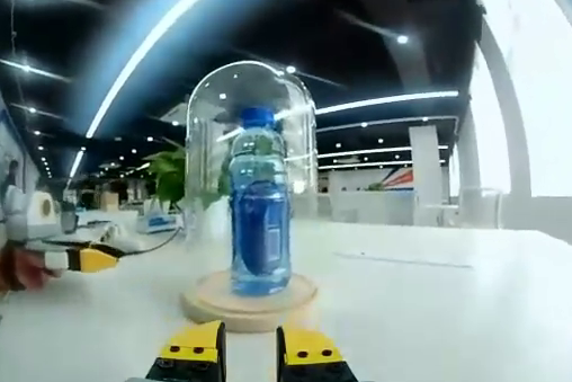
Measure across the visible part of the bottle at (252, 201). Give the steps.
Actual size: about 6.0 cm
Edges: (230, 202), (288, 200)
Size in the image = sqrt((288 - 230)^2 + (202 - 200)^2) = 58 px
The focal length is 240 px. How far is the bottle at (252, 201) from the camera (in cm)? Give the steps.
Depth = focal length * actual size / size in the image = 240 * 6.0 / 58 = 24.8 cm
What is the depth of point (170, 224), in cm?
88.8
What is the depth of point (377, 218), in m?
1.041
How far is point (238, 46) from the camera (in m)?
2.549
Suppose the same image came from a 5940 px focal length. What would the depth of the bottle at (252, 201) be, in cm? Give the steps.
Depth = focal length * actual size / size in the image = 5940 * 6.0 / 58 = 614.5 cm
